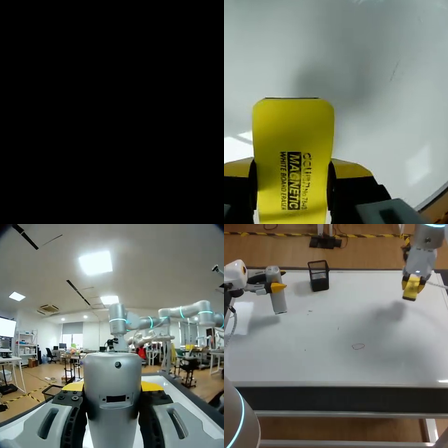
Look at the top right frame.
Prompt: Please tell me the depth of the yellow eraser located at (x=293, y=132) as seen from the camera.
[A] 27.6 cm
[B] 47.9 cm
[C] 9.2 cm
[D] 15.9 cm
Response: [C]

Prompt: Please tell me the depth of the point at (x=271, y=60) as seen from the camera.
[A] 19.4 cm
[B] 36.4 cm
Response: [A]

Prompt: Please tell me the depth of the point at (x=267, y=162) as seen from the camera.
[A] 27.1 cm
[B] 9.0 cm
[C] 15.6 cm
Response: [B]

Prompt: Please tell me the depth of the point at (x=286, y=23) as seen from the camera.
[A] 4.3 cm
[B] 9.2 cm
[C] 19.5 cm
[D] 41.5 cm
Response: [C]

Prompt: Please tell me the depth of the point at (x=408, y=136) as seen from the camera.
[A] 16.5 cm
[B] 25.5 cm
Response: [B]

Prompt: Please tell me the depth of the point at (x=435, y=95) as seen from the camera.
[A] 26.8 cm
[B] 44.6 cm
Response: [A]

